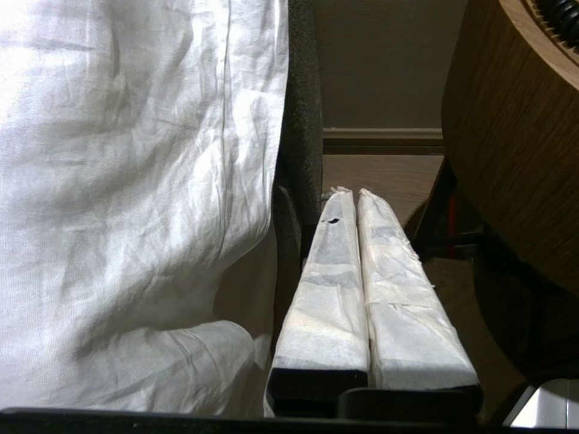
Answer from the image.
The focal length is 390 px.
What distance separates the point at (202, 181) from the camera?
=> Approximately 21.5 cm.
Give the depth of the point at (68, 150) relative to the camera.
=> Approximately 16.3 cm.
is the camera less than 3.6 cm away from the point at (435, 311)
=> No.
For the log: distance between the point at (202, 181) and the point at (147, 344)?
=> Approximately 8.6 cm.
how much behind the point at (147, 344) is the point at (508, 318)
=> Approximately 54.0 cm.
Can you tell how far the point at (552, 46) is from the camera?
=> Approximately 22.6 cm.
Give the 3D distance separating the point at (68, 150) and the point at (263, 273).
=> Approximately 20.6 cm.
